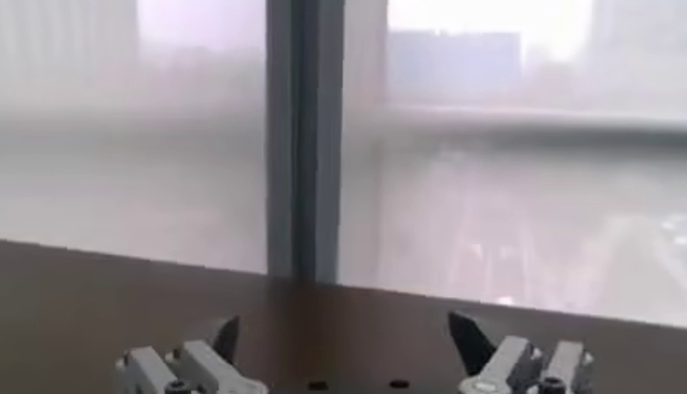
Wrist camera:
* **depth to pixel 384,69:** 675 mm
* **depth to pixel 593,152:** 647 mm
* **depth to pixel 407,312:** 497 mm
* **depth to pixel 653,184:** 638 mm
* **depth to pixel 169,50:** 713 mm
* **depth to pixel 362,73:** 679 mm
* **range pixel 169,50 to pixel 314,119:** 213 mm
